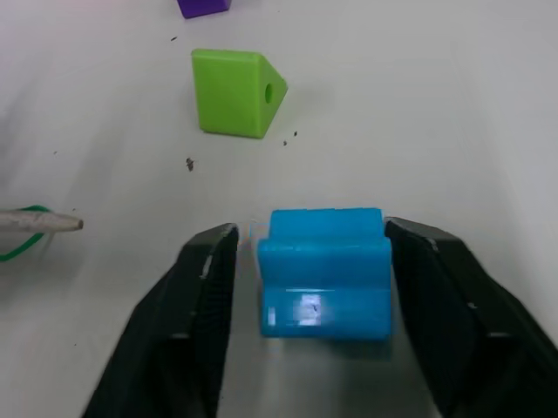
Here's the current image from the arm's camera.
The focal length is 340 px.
Question: Is the blue block at (x=327, y=273) nearer than 4 cm to the camera or not?
Answer: No

Question: is the point at (x=83, y=183) further away than 27 cm from cam
Answer: No

